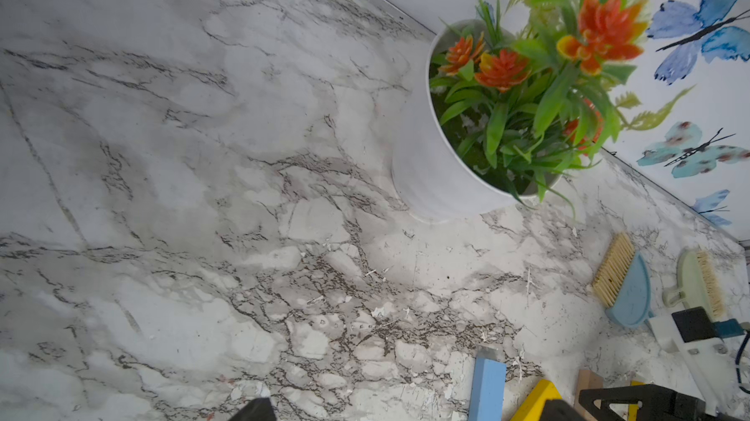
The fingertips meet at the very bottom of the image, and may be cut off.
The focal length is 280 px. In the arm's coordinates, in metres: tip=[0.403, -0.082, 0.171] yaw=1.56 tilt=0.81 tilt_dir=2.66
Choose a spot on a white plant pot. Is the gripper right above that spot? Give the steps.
White plant pot: pixel (441, 190)
Where the gripper would land: (325, 359)
Error right in the image ≈ 0.064 m
Error up in the image ≈ 0.118 m
Image right, in the arm's axes = (cos(yaw), sin(yaw)) = (cos(1.56), sin(1.56)) = (0.011, 1.000)
Image up, in the arm's axes = (-sin(yaw), cos(yaw)) = (-1.000, 0.011)
Move = error right * image right + error up * image up = 0.064 * (0.011, 1.000) + 0.118 * (-1.000, 0.011) = (-0.117, 0.065) m
Goal = tip + move = (0.403, -0.082) + (-0.117, 0.065) = (0.286, -0.017) m
Distance to move = sqrt((-0.117)^2 + 0.065^2) = 0.134 m
Lined up (within 0.02 m)? 0.134 >= 0.02, so no
